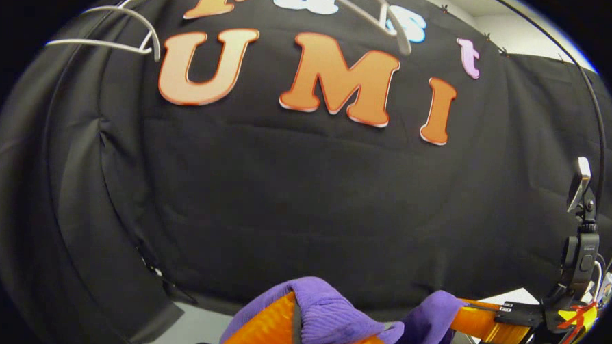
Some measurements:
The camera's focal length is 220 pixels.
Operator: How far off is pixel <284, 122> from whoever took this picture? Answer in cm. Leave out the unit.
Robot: 60.7
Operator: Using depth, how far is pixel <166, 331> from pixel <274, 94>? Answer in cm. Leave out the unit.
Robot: 107.4
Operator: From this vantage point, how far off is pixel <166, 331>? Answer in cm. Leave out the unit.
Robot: 51.2
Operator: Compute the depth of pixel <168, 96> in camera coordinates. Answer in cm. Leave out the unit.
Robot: 54.8
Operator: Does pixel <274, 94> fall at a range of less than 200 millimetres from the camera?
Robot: no
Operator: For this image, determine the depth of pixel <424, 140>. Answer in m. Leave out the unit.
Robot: 0.651
